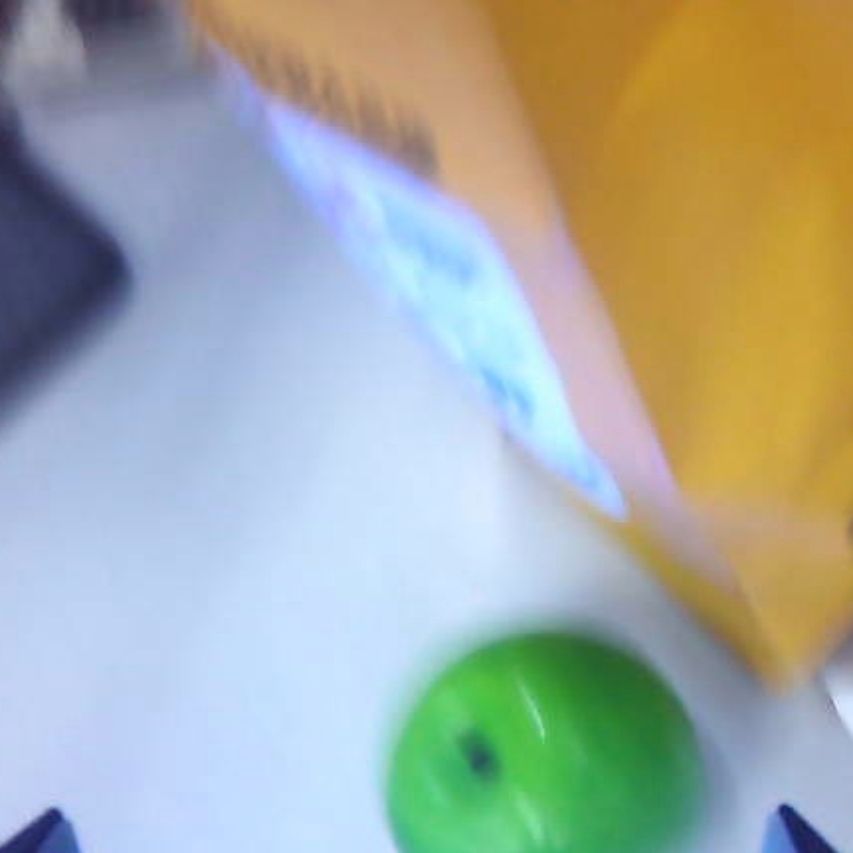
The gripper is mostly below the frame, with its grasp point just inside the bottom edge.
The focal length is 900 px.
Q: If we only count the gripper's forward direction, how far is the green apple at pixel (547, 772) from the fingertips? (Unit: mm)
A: 80 millimetres
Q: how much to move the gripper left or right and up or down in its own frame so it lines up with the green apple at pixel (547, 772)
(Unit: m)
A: 0.017 metres right / 0.087 metres down
